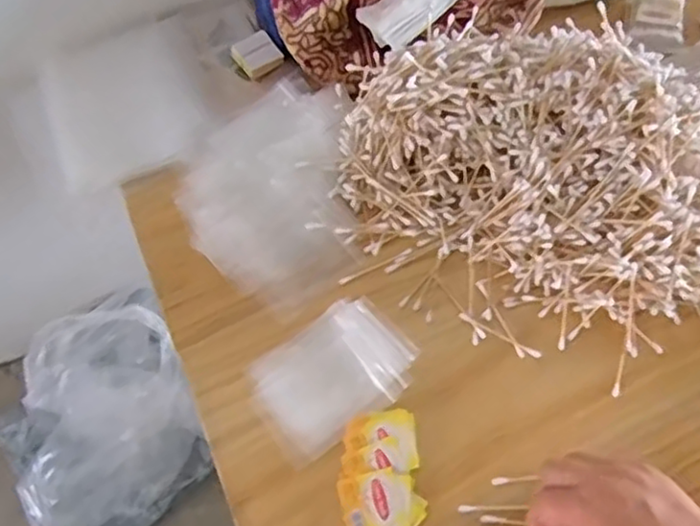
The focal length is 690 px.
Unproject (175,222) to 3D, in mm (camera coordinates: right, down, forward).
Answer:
(-165, -38, 649)

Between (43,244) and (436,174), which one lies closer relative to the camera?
(436,174)

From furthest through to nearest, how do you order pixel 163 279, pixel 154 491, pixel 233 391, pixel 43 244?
pixel 43 244 → pixel 154 491 → pixel 163 279 → pixel 233 391

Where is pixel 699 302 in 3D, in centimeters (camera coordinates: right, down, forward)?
(28.2, 3.2, 55.6)

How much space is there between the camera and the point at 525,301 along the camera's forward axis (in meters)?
0.581

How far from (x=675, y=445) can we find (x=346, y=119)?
38.8 cm

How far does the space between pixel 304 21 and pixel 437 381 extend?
36.8 cm

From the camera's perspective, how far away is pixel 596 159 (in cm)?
57.5

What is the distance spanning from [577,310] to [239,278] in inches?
11.30

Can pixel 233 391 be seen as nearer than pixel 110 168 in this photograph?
Yes

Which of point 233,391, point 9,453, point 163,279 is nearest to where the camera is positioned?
point 233,391

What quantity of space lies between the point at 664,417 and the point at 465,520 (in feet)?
0.564

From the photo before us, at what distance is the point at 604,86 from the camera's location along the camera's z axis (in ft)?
1.936

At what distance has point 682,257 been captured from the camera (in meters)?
0.561

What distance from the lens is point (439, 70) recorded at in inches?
23.75

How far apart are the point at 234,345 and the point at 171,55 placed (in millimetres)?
337

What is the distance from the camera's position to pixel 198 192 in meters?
0.640

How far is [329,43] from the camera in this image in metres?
0.693

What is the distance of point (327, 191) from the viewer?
2.086 ft

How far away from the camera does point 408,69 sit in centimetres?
59.9

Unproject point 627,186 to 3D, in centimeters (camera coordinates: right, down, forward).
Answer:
(23.0, -6.3, 57.1)

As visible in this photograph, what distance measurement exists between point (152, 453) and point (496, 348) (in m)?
0.569

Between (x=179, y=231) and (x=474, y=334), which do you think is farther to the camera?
(x=179, y=231)
